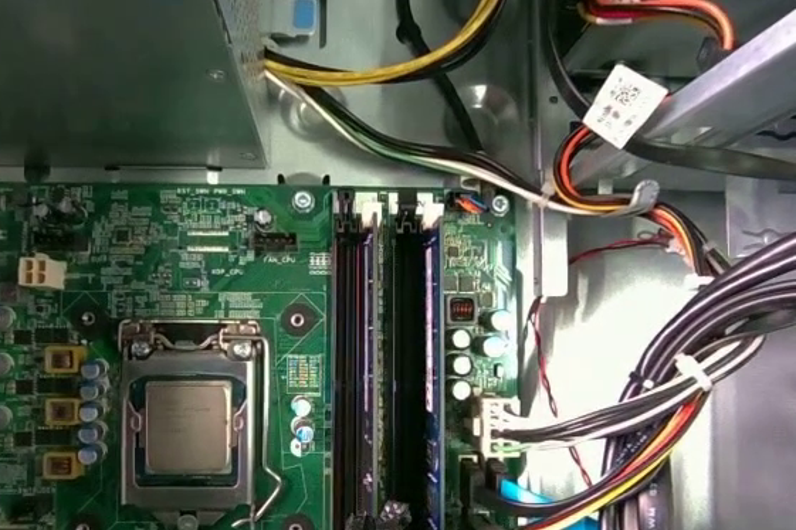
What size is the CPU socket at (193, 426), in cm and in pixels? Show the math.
Actual size ≈ 6.6 cm
Endpoints: (193, 322), (193, 512)
Size in pixels = 512 − 322 = 190 px
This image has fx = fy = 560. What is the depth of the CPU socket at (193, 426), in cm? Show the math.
Depth = focal length × actual size ÷ size in pixels = 560 × 6.6 ÷ 190 = 19.5 cm
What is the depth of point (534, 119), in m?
0.219
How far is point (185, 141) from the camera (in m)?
0.187
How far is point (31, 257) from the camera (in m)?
0.201
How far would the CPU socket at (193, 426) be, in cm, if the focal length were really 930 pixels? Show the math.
Depth = focal length × actual size ÷ size in pixels = 930 × 6.6 ÷ 190 = 32.3 cm
